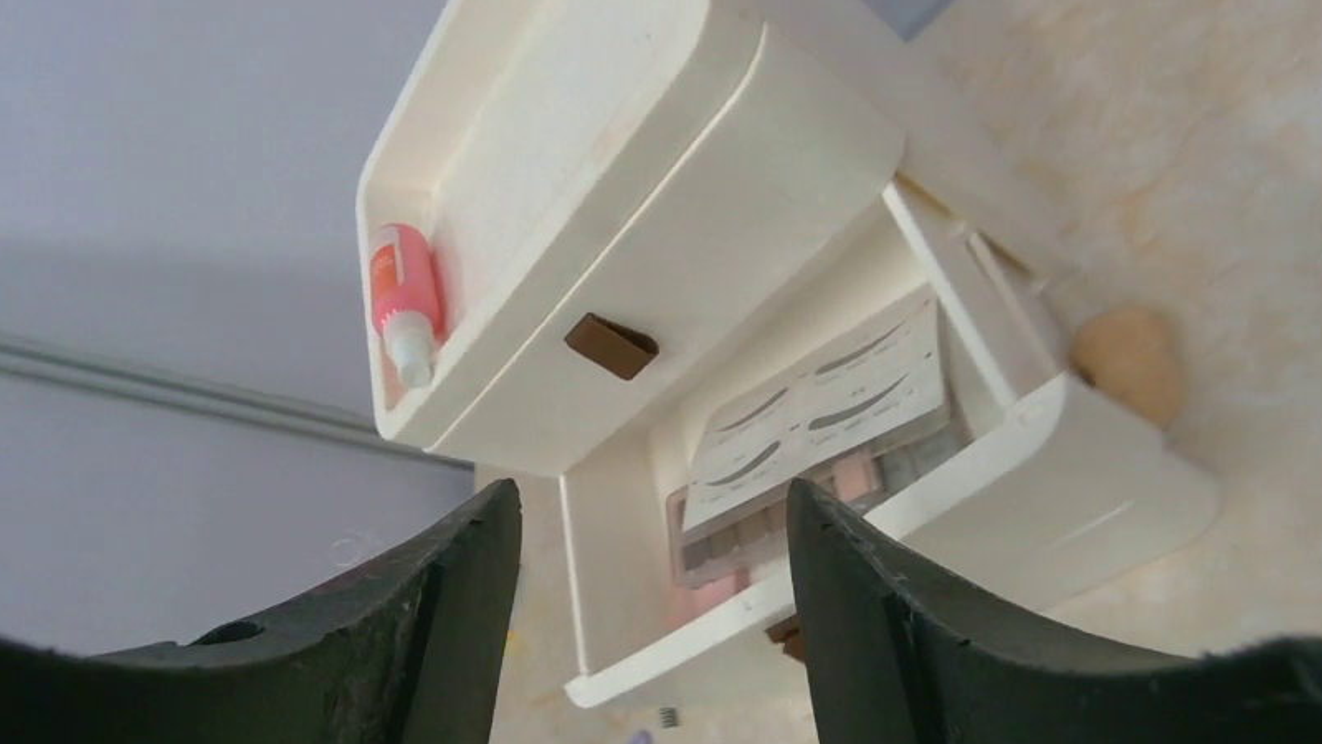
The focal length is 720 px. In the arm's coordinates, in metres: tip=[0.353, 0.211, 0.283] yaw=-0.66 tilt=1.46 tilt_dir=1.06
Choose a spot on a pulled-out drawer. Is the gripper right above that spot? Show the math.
Pulled-out drawer: at (1096, 475)
Spot straight below the gripper: (1165, 642)
Offset right in the picture ≈ 0.031 m (measured in the arm's xy plane; from this camera angle, the point appears left of the landing spot)
Offset up in the picture ≈ 0.035 m
Picture right, in the arm's axes = (cos(yaw), sin(yaw)) = (cos(-0.66), sin(-0.66)) = (0.790, -0.613)
Picture up, in the arm's axes = (-sin(yaw), cos(yaw)) = (0.613, 0.790)
Move = offset right × picture right + offset up × picture up = 0.031 × (0.790, -0.613) + 0.035 × (0.613, 0.790) = (0.046, 0.009) m
Target = tip + move = (0.353, 0.211) + (0.046, 0.009) = (0.399, 0.220) m
Length of the move = √(0.046² + 0.009²) = 0.047 m
Lined up (within 0.02 m)? 0.047 ≥ 0.02, so no
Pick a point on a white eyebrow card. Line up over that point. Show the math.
White eyebrow card: at (822, 394)
Spot straight below the gripper: (1165, 642)
Offset right in the picture ≈ -0.071 m
Offset up in the picture ≈ 0.109 m
Picture right, in the arm's axes = (cos(yaw), sin(yaw)) = (cos(-0.66), sin(-0.66)) = (0.790, -0.613)
Picture up, in the arm's axes = (-sin(yaw), cos(yaw)) = (0.613, 0.790)
Move = offset right × picture right + offset up × picture up = -0.071 × (0.790, -0.613) + 0.109 × (0.613, 0.790) = (0.011, 0.130) m
Target = tip + move = (0.353, 0.211) + (0.011, 0.130) = (0.364, 0.341) m
Length of the move = √(0.011² + 0.130²) = 0.130 m
Already lined up (within 0.02 m)? 0.130 ≥ 0.02, so no
